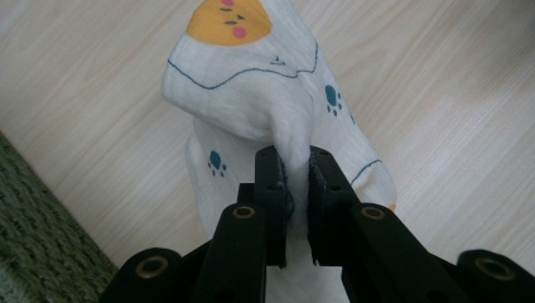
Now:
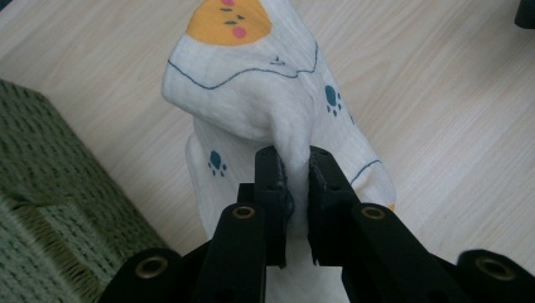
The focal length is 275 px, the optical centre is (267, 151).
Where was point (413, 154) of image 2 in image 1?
[414, 162]
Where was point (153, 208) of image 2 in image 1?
[107, 233]
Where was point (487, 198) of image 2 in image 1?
[503, 214]
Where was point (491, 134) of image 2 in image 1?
[508, 136]
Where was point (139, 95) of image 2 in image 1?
[87, 97]
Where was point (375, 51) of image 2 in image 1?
[368, 37]
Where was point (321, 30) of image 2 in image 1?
[302, 14]
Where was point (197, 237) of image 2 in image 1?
hidden
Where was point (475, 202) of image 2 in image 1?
[487, 218]
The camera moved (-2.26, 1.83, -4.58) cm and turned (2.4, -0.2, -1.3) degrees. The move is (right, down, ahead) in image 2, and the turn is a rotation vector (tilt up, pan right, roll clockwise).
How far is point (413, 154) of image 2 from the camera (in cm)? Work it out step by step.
In image 1: (414, 162)
Lens distortion: small
Without the rotation = (414, 162) rotated by (-2.4, 0.2, 1.3) degrees = (415, 177)
Parallax in y = 177 - 154 = 23 px
Pixels from centre = 177 - 151 = 26 px
Depth = (focal length * move down - pixels from centre * move ahead) / parallax = (275 * 1.83 - 26 * (-4.58)) / 23 = (503.25 - (-119.08)) / 23 = 622.33 / 23 = 27.1 cm
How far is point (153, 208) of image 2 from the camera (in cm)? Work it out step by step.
In image 1: (107, 233)
Lens distortion: small
Without the rotation = (107, 233) rotated by (-2.4, 0.2, 1.3) degrees = (104, 242)
Parallax in x = 104 - 153 = -49 px
Pixels from centre = 104 - 267 = -163 px
Depth = (focal length * move right - pixels from centre * move ahead) / parallax = (275 * (-2.26) - (-163) * (-4.58)) / (-49) = (-621.5 - 746.54) / (-49) = -1368.04 / (-49) = 27.9 cm
